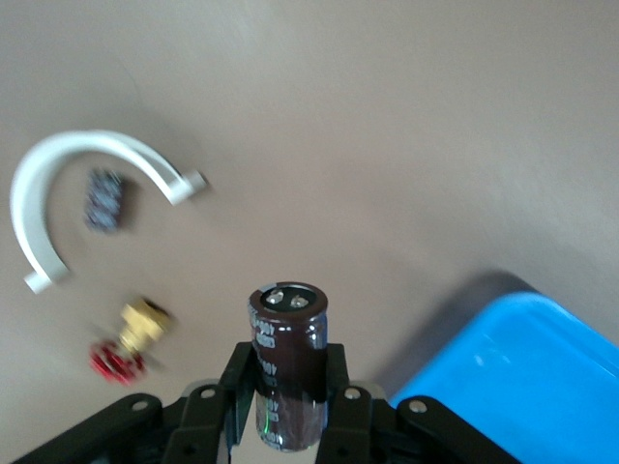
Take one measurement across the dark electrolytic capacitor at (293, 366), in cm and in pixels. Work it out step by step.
True size ≈ 2.5 cm
Edge pixels: (259, 366), (325, 366)
Apparent size = 325 - 259 = 66 px
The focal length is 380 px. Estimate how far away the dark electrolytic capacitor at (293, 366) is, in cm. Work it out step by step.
Distance from the camera = focal length * true size / apparent size = 380 * 2.5 / 66 = 14.4 cm
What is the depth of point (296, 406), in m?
0.143
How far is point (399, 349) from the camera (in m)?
0.353
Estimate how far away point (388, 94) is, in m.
0.285
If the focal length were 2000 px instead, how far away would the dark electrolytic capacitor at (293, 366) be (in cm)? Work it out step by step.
Distance from the camera = focal length * true size / apparent size = 2000 * 2.5 / 66 = 75.8 cm
